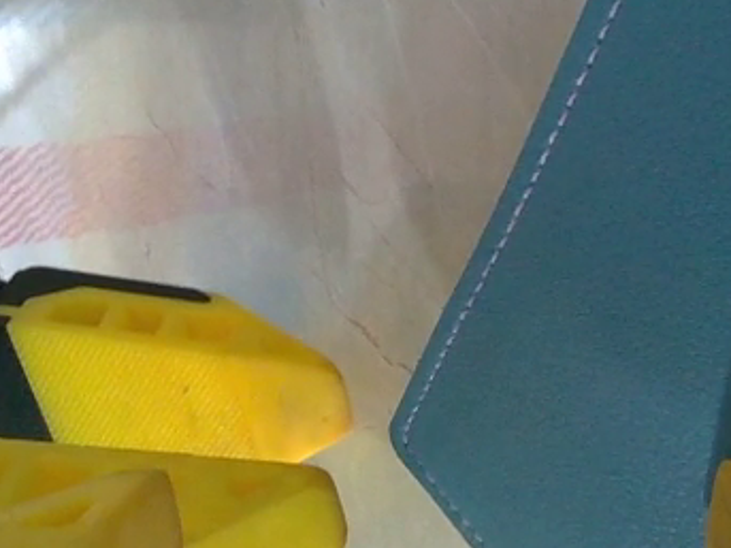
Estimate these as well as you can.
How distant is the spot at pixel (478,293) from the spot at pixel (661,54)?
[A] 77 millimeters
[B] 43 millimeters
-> [B]
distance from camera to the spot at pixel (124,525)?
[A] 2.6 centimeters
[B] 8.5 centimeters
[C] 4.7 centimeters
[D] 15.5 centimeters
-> [B]
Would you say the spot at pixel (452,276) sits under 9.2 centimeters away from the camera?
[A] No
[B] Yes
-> [A]
